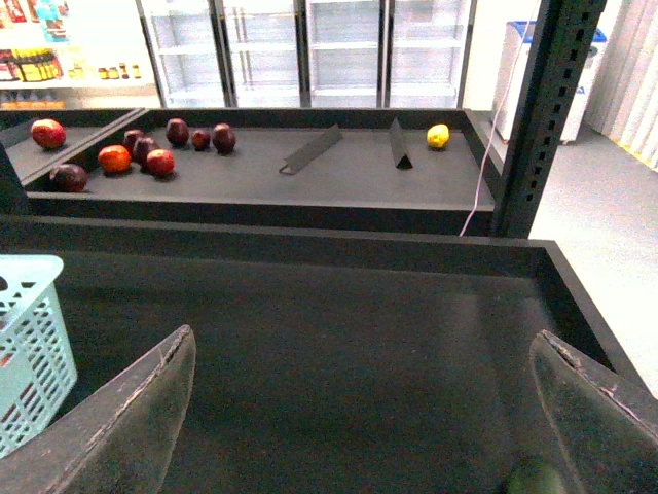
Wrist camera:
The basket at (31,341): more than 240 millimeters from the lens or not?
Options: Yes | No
Yes
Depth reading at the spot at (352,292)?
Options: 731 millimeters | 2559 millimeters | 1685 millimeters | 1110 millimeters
731 millimeters
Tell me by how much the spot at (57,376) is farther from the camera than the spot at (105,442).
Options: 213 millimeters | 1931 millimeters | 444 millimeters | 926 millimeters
444 millimeters
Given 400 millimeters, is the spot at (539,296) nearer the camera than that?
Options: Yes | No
No
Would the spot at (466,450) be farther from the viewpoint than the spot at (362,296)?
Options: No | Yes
No
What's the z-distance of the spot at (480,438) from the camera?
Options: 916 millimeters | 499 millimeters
499 millimeters
